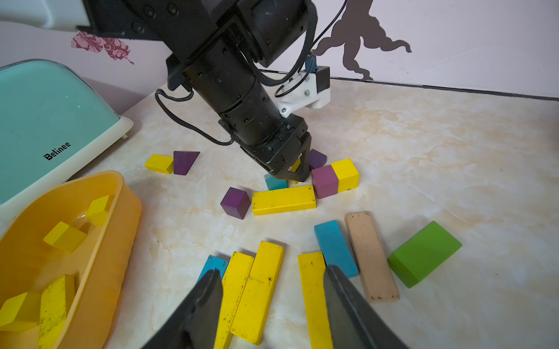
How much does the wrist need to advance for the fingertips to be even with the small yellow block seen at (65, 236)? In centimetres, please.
About 15.5 centimetres, forward only.
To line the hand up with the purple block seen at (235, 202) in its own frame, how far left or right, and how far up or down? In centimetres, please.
To center the purple block seen at (235, 202) on the tool axis, the gripper moves 5.3 centimetres to the left and 7.5 centimetres down.
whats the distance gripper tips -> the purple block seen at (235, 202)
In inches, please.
7.3 inches from the fingertips.
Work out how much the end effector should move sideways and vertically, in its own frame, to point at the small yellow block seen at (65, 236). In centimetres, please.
Go 31.4 centimetres to the left and 13.1 centimetres down.
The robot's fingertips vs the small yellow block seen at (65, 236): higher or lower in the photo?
The robot's fingertips are lower in the photo.
